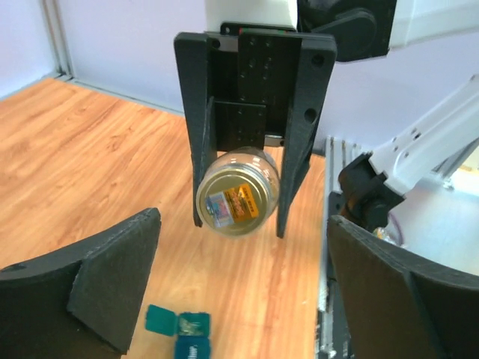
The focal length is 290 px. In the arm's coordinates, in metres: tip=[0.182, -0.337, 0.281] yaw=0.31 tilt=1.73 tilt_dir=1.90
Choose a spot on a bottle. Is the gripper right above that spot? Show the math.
Bottle: at (238, 190)
Spot straight below the gripper: (241, 224)
Gap right in the picture ≈ -0.004 m
Gap up in the picture ≈ 0.010 m
Picture right, in the arm's axes = (cos(yaw), sin(yaw)) = (cos(0.31), sin(0.31)) = (0.952, 0.305)
Picture up, in the arm's axes = (-sin(yaw), cos(yaw)) = (-0.305, 0.952)
Move = gap right * picture right + gap up * picture up = -0.004 * (0.952, 0.305) + 0.010 * (-0.305, 0.952) = (-0.007, 0.008) m
Goal = tip + move = (0.182, -0.337) + (-0.007, 0.008) = (0.175, -0.329) m
Distance to move = sqrt((-0.007)^2 + 0.008^2) = 0.011 m
Lined up (within 0.02 m)? 0.011 < 0.02, so yes
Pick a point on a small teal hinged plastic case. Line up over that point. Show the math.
Small teal hinged plastic case: at (190, 327)
Spot straight below the gripper: (241, 224)
Gap right in the picture ≈ -0.026 m
Gap up in the picture ≈ 0.046 m, after correcting for the viewing angle (in raw pixels, the point is below the landing spot)
Picture right, in the arm's axes = (cos(yaw), sin(yaw)) = (cos(0.31), sin(0.31)) = (0.952, 0.305)
Picture up, in the arm's axes = (-sin(yaw), cos(yaw)) = (-0.305, 0.952)
Move = gap right * picture right + gap up * picture up = -0.026 * (0.952, 0.305) + 0.046 * (-0.305, 0.952) = (-0.039, 0.036) m
Goal = tip + move = (0.182, -0.337) + (-0.039, 0.036) = (0.143, -0.301) m
Distance to move = sqrt((-0.039)^2 + 0.036^2) = 0.053 m
Lined up to begin with (within 0.02 m)? 0.053 >= 0.02, so no
